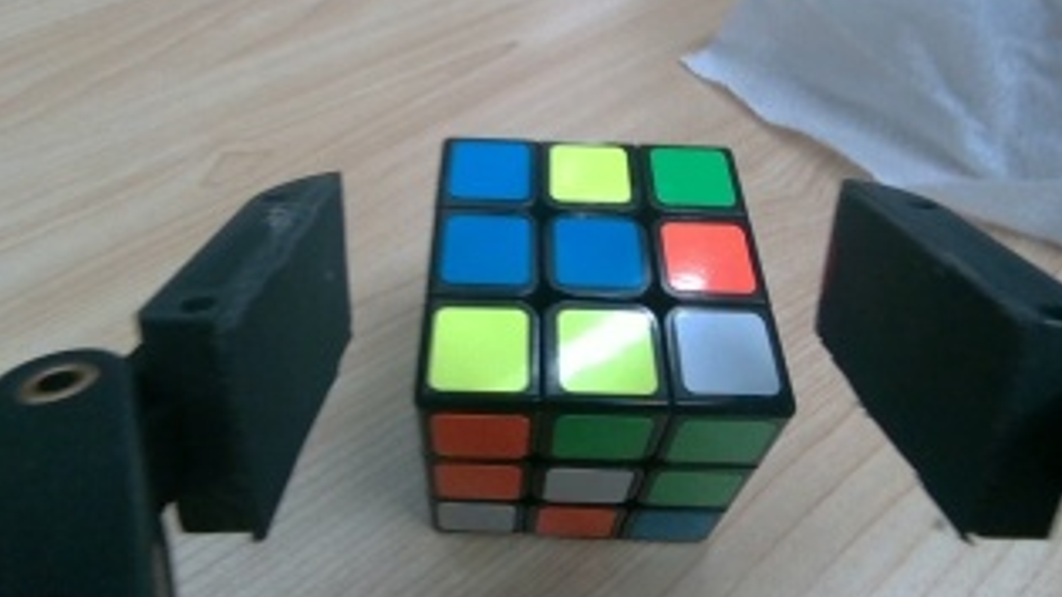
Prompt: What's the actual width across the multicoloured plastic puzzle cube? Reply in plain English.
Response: Probably around 5.4 cm.

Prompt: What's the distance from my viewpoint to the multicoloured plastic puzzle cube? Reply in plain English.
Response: 10.6 cm from the camera.

